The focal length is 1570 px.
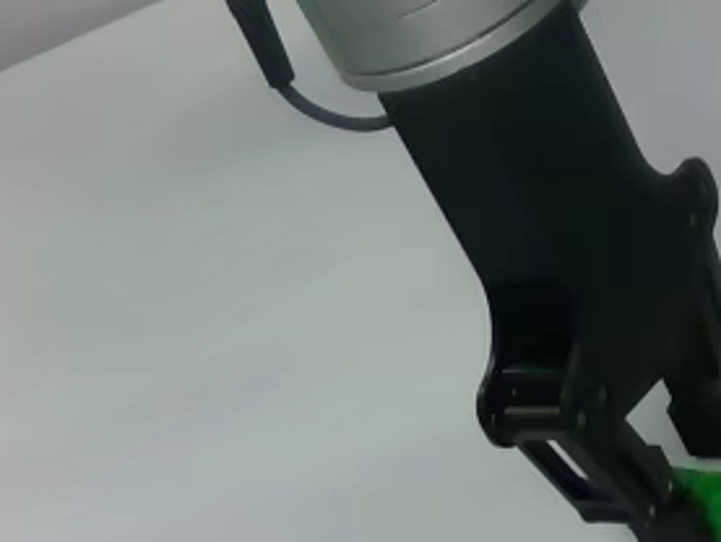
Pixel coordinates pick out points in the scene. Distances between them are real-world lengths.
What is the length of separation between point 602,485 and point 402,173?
0.755 ft

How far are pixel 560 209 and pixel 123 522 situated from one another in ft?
0.69

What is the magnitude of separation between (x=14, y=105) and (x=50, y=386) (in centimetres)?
22.5

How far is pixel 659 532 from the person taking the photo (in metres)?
0.38

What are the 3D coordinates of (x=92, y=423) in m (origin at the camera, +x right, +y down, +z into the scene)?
(-0.090, 0.051, 0.525)

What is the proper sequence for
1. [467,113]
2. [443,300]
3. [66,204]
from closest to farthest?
[467,113] → [443,300] → [66,204]

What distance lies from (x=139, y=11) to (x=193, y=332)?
0.27 metres

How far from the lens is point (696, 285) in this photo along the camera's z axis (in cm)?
36.0

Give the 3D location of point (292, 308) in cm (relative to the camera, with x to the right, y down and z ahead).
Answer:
(-2.3, 1.3, 53.4)

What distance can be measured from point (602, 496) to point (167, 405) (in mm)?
191

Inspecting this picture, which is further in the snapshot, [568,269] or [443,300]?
[443,300]

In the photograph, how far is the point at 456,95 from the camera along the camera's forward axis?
31.0 centimetres

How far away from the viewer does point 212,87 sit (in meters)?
0.68

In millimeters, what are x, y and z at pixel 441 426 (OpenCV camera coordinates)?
(24, 46, 461)

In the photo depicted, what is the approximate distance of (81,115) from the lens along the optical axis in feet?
2.31

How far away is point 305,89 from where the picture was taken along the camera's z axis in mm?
646

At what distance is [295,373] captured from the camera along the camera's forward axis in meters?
0.51

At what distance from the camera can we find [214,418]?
504mm

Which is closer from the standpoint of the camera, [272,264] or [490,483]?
[490,483]

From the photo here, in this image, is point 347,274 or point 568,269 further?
point 347,274

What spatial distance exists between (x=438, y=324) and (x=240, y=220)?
120mm

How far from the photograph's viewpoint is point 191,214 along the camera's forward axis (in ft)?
1.99

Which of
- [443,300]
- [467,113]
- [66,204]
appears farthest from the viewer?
[66,204]
